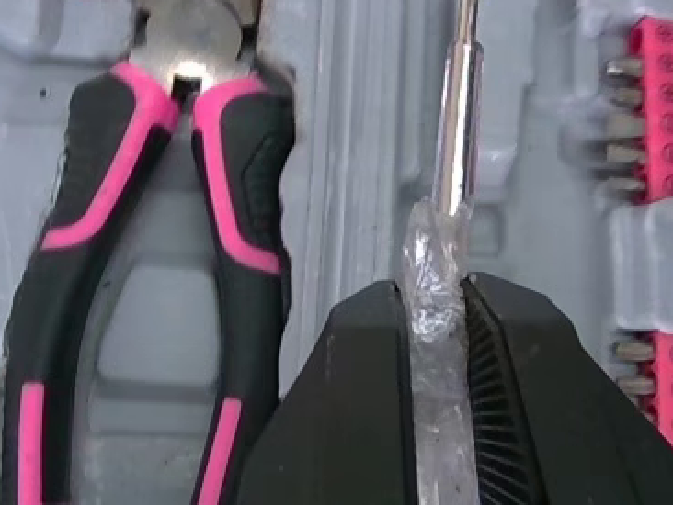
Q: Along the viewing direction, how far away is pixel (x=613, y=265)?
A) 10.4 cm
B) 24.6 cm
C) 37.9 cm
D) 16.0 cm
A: D
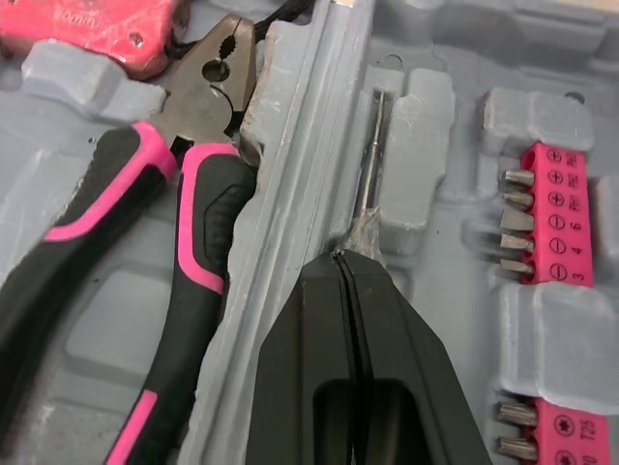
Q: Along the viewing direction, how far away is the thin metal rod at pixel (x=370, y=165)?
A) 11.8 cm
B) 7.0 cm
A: A
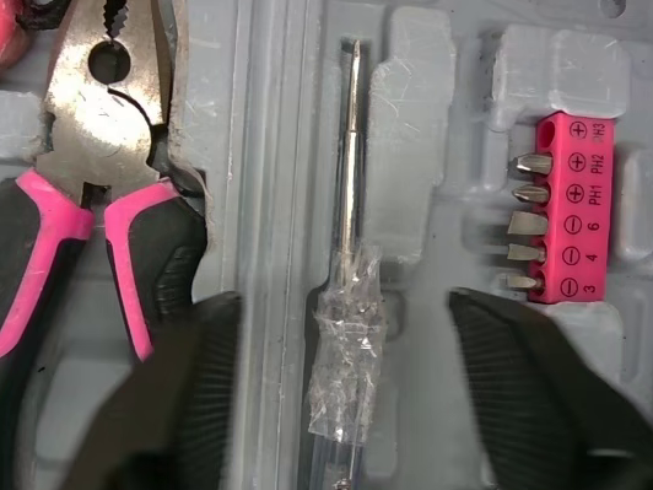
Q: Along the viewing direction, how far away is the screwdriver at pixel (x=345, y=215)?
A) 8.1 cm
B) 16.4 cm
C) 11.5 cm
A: C
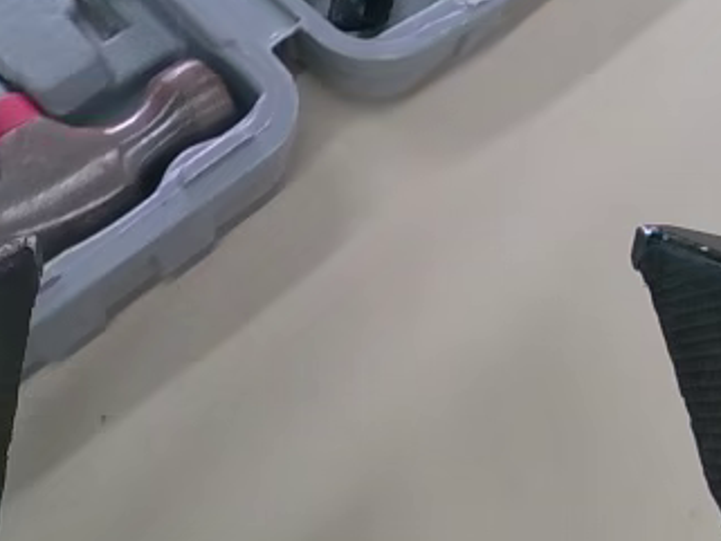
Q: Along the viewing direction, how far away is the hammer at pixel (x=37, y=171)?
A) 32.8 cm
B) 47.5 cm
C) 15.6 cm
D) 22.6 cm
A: C
